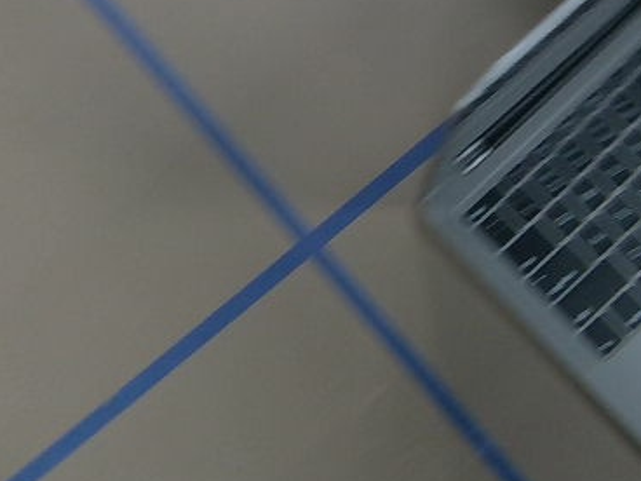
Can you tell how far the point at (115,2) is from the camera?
About 42cm.
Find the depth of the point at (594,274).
40cm or so.
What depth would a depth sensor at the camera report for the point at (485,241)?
Looks like 41cm.
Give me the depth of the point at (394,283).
Somewhere near 41cm.
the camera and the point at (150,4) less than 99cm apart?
yep
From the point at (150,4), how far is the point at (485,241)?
Best guess: 21cm.
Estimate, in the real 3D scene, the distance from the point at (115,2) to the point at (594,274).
About 28cm, straight-line.
